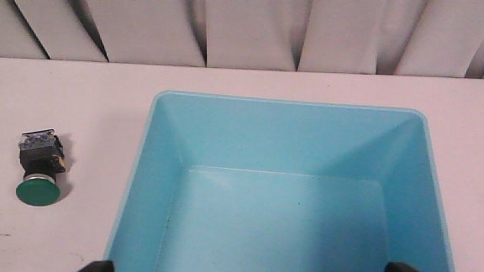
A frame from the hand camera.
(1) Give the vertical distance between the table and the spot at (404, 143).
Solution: Roughly 7.5 cm
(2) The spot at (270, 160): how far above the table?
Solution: Roughly 2.5 cm
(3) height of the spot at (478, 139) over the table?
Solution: Roughly 0.0 cm
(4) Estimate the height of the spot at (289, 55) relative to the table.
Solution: Roughly 2.4 cm
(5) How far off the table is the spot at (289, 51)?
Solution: Roughly 3.0 cm
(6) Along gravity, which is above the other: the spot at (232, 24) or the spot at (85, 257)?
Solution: The spot at (232, 24)
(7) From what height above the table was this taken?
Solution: Roughly 37.1 cm
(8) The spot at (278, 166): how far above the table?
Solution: Roughly 1.6 cm
